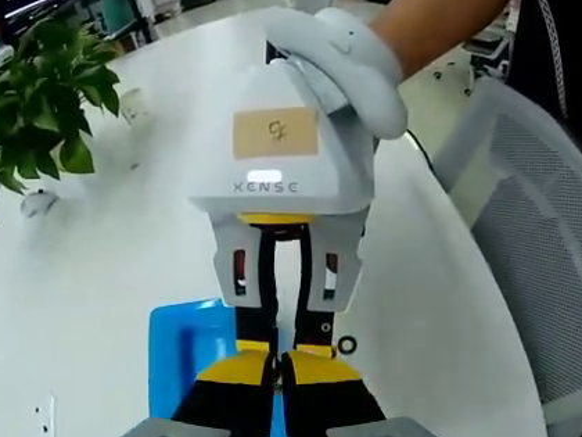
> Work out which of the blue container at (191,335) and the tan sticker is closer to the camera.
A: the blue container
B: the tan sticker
B
